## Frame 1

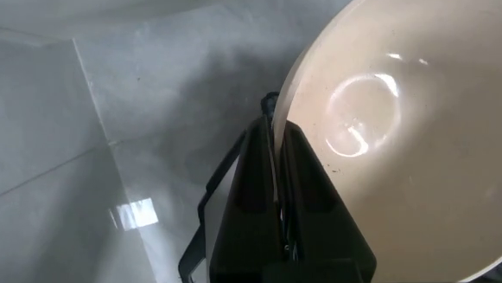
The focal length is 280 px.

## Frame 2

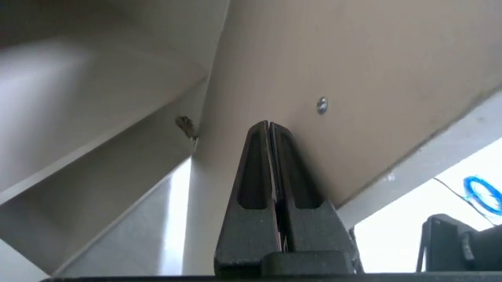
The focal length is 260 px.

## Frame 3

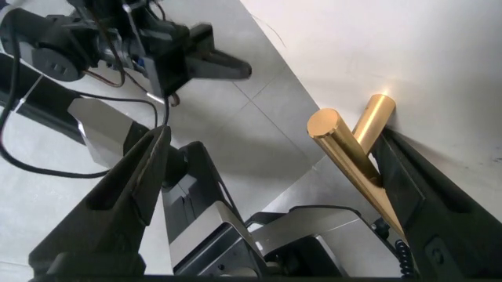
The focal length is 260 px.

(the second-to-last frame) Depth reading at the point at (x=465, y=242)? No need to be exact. roughly 0.35 m
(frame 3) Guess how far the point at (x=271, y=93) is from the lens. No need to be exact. roughly 0.68 m
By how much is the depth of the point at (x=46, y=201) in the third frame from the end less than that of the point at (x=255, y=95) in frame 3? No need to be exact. 0.23 m
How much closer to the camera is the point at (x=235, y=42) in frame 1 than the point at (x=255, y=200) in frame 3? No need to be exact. 0.31 m
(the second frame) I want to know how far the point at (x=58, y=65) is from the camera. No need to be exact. roughly 0.40 m
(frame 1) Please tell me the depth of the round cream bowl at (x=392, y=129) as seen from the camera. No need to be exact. roughly 0.18 m
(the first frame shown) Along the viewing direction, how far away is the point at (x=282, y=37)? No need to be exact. roughly 0.62 m
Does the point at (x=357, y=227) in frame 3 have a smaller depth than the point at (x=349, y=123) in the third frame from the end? nope
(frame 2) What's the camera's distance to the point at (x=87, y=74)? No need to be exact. roughly 0.41 m
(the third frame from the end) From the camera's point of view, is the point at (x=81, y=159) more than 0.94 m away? nope
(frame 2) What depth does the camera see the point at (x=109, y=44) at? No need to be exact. roughly 0.47 m
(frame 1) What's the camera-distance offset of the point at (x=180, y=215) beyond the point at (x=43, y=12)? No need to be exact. roughly 0.35 m
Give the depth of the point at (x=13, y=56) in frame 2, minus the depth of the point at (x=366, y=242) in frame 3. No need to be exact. -0.12 m
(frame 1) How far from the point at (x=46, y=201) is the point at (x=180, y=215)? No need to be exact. roughly 0.32 m
